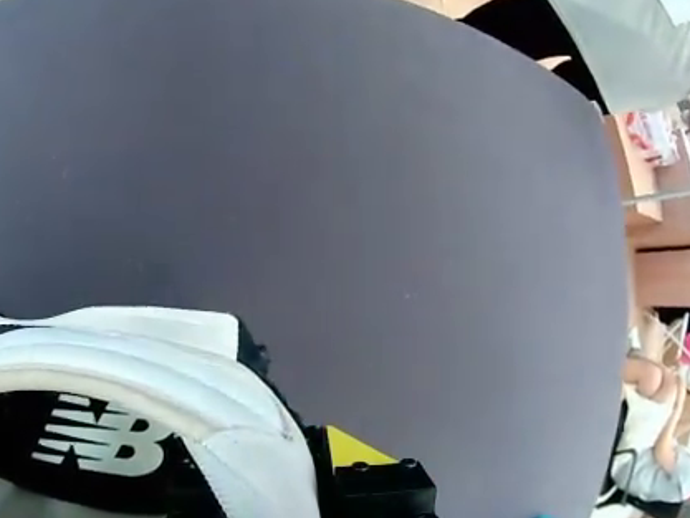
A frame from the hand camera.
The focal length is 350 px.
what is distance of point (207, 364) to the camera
74 mm

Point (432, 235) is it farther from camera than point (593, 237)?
no

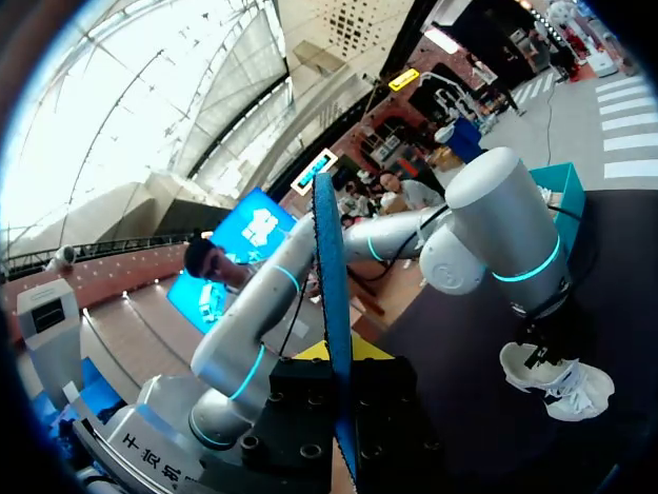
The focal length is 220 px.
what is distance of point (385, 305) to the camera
2701 mm

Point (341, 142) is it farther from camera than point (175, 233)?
yes

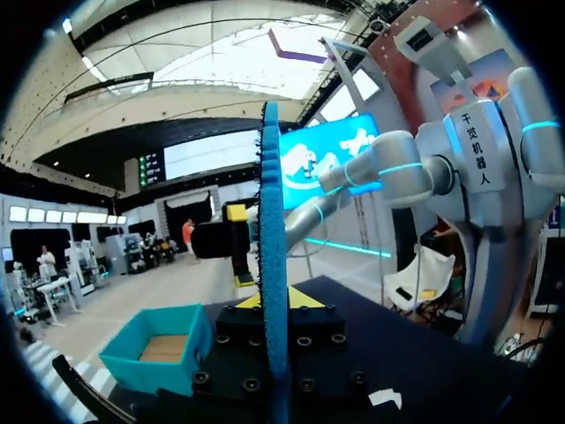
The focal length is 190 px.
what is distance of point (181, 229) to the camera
6553 mm

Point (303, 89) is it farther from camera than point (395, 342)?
yes

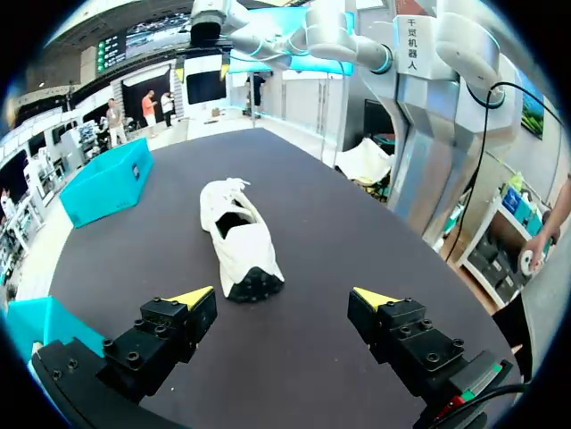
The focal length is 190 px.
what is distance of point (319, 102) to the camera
3359 mm

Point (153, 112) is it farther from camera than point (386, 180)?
yes

